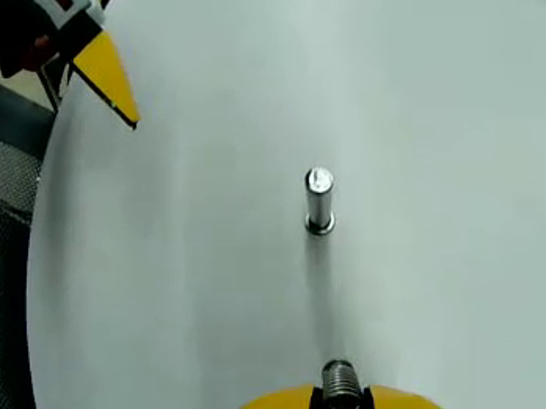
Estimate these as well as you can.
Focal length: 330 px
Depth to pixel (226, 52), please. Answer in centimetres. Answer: 24.5 centimetres.
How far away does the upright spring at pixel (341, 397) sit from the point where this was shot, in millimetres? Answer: 101 millimetres.
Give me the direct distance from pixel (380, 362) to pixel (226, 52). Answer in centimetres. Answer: 24.4 centimetres.
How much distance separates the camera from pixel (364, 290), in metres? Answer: 0.169 metres.
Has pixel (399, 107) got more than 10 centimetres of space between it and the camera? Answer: Yes.
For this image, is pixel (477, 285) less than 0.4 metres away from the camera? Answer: Yes.
